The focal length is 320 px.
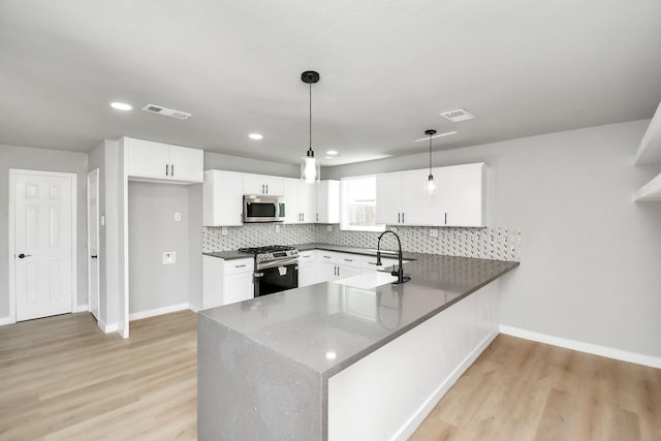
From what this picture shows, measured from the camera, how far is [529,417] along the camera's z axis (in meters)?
2.34

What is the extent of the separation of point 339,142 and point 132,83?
2.28 meters

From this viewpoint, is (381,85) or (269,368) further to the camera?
(381,85)

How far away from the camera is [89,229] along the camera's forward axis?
4.62 meters

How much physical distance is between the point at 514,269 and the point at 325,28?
352cm

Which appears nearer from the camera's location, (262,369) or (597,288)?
(262,369)

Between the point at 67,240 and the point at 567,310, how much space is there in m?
6.64

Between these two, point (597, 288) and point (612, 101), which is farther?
point (597, 288)

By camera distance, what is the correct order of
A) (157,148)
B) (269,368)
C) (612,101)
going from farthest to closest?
(157,148) → (612,101) → (269,368)

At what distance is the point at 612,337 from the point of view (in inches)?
128

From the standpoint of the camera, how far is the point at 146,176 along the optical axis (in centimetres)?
387

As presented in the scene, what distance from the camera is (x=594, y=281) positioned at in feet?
11.0

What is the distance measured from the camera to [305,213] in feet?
18.3

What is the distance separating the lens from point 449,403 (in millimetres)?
2494

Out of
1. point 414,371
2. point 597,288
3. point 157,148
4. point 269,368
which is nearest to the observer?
point 269,368

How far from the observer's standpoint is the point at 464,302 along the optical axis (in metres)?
2.93

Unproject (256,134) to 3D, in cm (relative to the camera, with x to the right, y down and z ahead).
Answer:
(-85, -99, 365)

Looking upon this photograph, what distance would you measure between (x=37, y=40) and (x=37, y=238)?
3.92m

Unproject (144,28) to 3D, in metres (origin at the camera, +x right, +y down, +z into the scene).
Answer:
(-0.94, -0.97, 1.59)

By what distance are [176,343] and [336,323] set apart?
2.80 m

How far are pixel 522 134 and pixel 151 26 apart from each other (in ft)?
12.1

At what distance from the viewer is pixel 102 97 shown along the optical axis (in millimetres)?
2496

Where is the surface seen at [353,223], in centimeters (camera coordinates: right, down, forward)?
(42, 6, 568)
